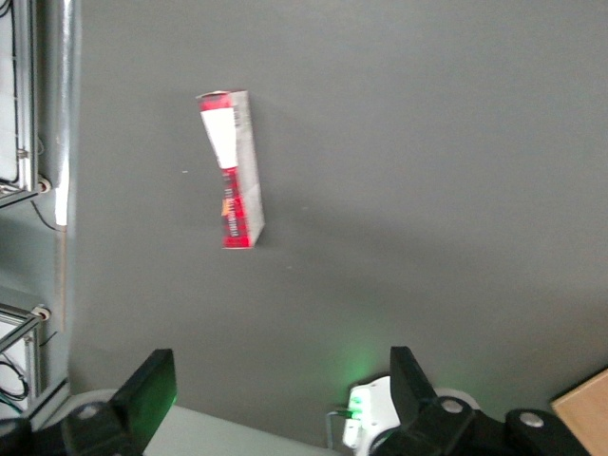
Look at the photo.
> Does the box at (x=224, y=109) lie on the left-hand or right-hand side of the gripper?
Left.
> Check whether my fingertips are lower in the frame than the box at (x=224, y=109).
Yes.
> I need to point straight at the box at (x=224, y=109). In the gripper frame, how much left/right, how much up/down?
8.9cm to the left and 15.5cm up.
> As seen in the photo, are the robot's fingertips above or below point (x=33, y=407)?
Above.
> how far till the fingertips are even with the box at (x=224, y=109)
About 32.8cm.
